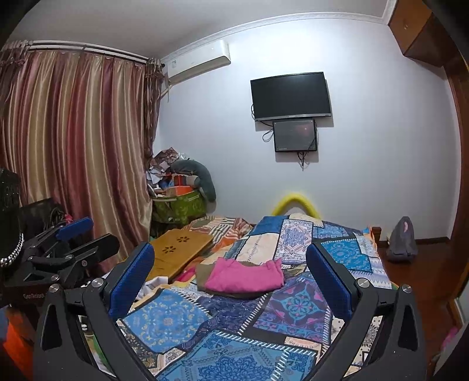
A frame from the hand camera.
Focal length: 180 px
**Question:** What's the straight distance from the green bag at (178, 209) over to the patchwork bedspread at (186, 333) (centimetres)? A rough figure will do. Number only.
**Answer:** 148

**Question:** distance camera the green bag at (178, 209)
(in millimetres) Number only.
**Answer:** 1774

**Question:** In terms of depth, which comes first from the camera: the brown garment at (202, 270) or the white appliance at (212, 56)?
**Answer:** brown garment

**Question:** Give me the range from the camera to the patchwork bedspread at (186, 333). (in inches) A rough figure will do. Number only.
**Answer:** 14

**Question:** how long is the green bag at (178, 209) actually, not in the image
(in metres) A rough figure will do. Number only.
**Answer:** 0.61

